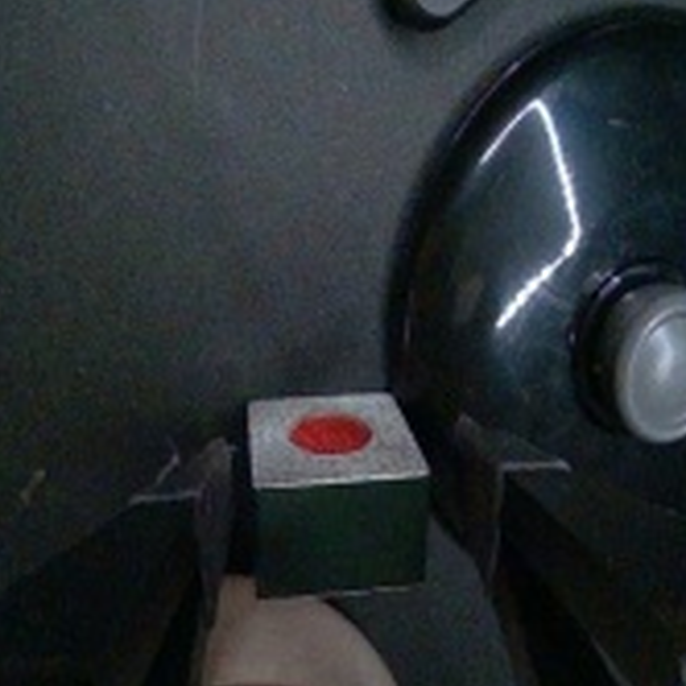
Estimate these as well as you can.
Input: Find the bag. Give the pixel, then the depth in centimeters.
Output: No bag in view
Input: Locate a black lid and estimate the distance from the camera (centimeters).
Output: x=605, y=274, 15.5 centimetres
